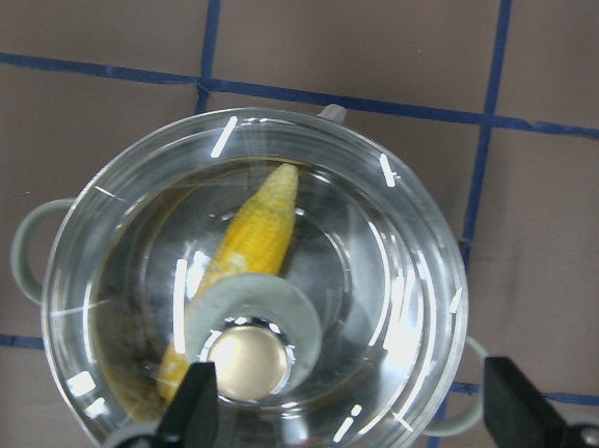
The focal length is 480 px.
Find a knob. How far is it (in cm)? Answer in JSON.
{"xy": [245, 362], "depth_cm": 21.7}
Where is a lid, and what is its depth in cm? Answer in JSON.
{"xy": [392, 260], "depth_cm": 33.4}
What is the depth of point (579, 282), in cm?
42.4
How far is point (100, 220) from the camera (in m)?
0.28
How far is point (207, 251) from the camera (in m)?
0.35
